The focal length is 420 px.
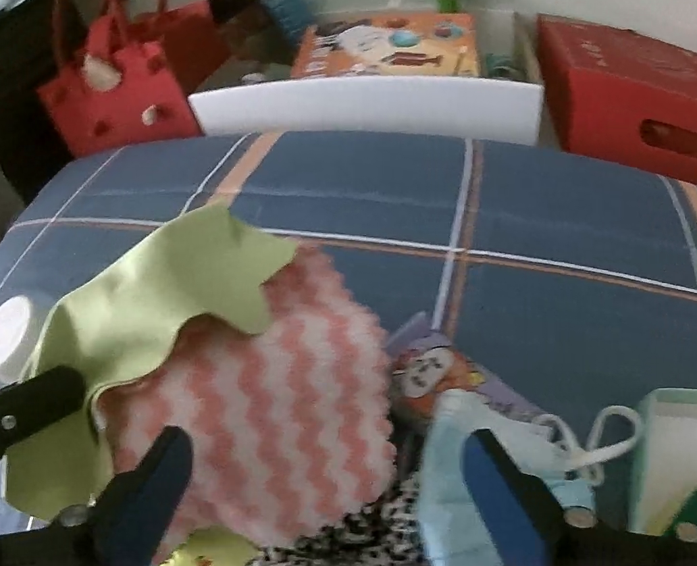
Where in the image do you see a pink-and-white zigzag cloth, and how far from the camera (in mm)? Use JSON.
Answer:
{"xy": [263, 417], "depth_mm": 131}

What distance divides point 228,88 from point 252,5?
0.23 m

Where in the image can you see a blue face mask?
(458, 492)

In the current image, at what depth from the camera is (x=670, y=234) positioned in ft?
0.86

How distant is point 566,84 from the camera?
1.288ft

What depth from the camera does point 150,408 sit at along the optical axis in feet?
0.40

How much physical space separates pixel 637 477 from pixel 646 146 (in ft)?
1.29

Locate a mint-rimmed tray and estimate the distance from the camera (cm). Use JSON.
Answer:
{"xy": [654, 404], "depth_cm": 16.0}

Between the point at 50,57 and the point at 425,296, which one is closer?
the point at 425,296

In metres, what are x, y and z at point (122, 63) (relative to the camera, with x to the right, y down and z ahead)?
(-0.296, -0.305, 0.446)

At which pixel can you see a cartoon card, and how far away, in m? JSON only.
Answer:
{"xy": [445, 377], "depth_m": 0.194}

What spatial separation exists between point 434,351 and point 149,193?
1.090ft

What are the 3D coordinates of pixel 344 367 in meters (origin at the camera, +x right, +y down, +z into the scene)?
(-0.001, 0.029, 0.140)

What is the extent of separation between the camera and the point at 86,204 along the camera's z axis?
40.4cm

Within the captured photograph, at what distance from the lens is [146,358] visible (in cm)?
12.2

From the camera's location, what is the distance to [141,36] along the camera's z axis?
435 mm

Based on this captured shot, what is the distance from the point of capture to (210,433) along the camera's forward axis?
125mm

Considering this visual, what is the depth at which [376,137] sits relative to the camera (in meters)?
0.38

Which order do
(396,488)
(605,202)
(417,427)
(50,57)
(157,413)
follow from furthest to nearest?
(50,57), (605,202), (417,427), (396,488), (157,413)

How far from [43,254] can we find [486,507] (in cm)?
46.2

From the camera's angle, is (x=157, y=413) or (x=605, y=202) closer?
(x=157, y=413)

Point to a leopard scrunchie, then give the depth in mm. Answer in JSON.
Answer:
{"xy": [350, 559], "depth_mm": 146}
